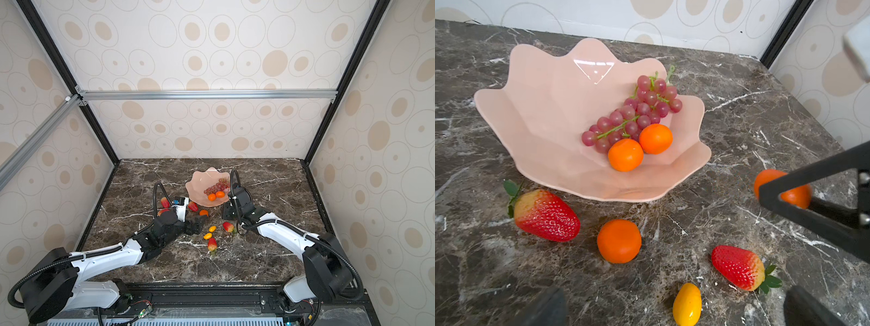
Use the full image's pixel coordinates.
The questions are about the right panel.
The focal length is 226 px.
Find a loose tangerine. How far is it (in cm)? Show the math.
Position in the image: (619, 241)
Endpoints: (597, 241), (641, 241)
Apparent size = 641 - 597 = 44 px
Actual size: about 4.2 cm
Distance from the camera = focal length * actual size / apparent size = 226 * 4.2 / 44 = 21.6 cm
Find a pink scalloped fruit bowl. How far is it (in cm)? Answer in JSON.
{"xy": [549, 111], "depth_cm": 28.7}
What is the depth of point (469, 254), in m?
0.20
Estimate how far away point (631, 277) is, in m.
0.23
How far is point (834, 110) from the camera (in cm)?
61.2
